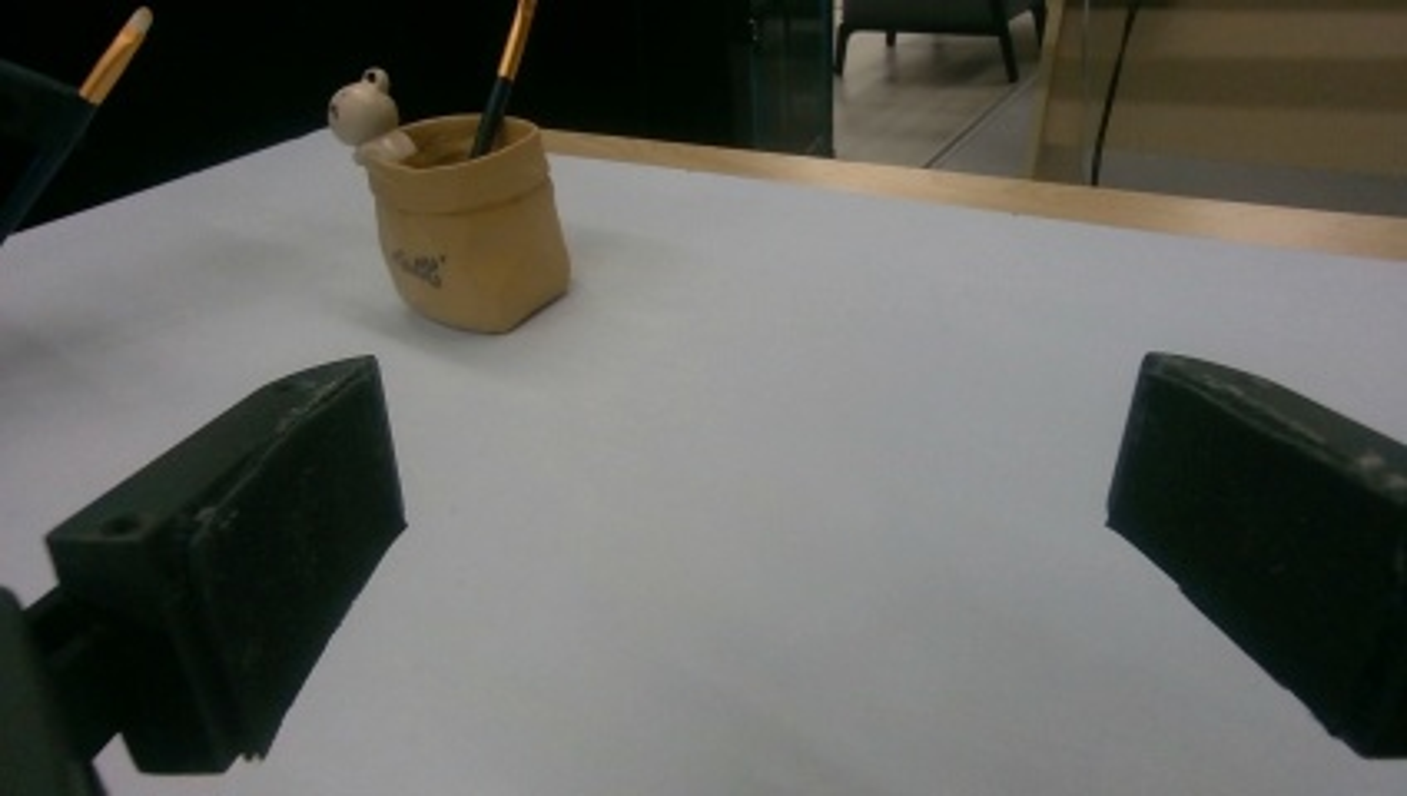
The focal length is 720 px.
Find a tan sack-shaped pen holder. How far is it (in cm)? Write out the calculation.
Pixel: (466, 210)
Endpoints: (384, 244), (552, 206)
Size in the image = √((552 - 384)² + (244 - 206)²) = 172 px
Physical size ≈ 7.5 cm
Depth = focal length · physical size / size in the image = 720 · 7.5 / 172 = 31.4 cm
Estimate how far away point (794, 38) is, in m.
1.910
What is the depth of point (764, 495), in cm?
22.5
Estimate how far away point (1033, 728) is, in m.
0.157
